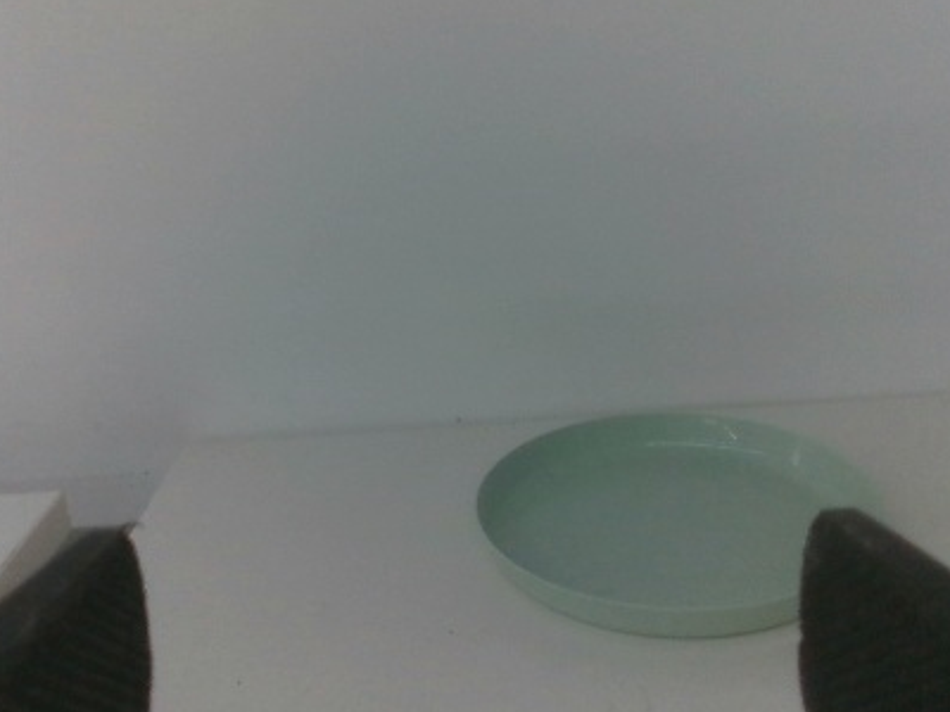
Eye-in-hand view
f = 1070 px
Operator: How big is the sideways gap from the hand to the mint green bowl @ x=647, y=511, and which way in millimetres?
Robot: right: 98
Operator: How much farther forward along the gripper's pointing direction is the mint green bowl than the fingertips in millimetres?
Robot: 354
